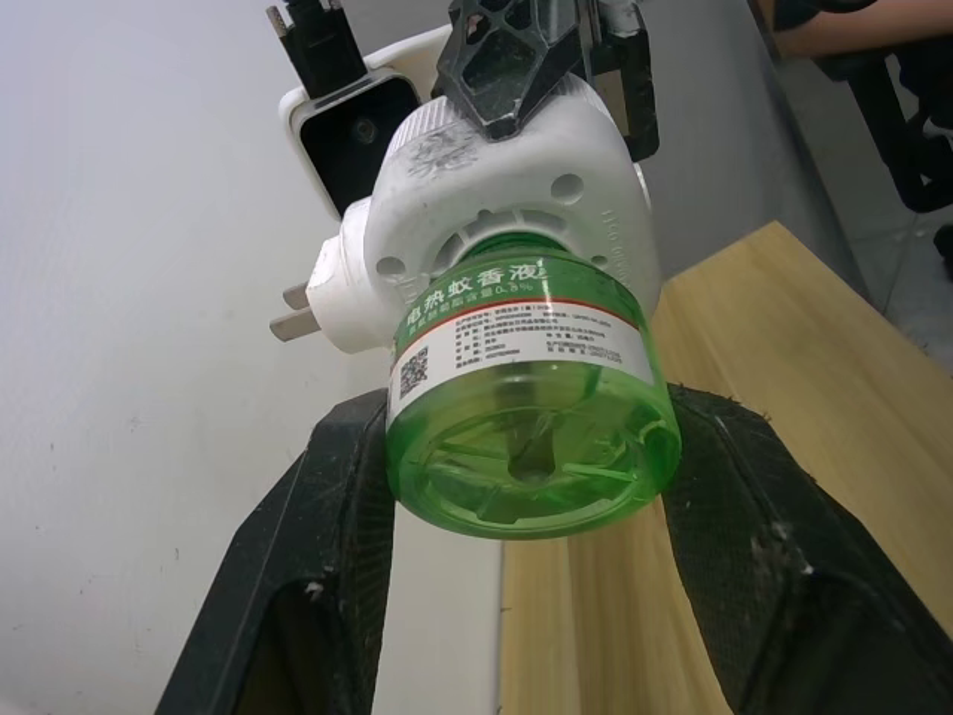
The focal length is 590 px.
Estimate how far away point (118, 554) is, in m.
0.202
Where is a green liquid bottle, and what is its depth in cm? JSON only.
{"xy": [533, 431], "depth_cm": 7.8}
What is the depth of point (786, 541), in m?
0.060
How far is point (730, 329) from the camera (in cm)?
47.5
